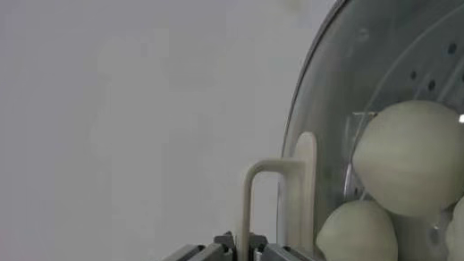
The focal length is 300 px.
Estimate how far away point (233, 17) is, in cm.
54.4
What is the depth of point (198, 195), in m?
0.540
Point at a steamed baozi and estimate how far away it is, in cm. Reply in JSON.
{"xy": [414, 155], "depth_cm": 16.5}
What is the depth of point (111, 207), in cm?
52.4
